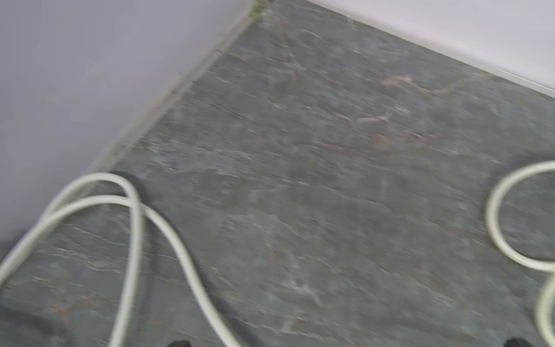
Q: How far are the point at (x=324, y=85) and the point at (x=14, y=338) from each other? Use cm.
A: 33.5 cm
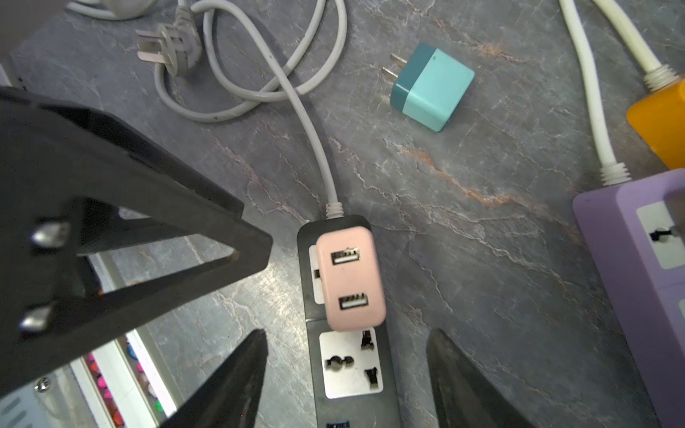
Q: How far are the point at (x=325, y=408) and the point at (x=497, y=376) from each other? Use cm.
A: 11.5 cm
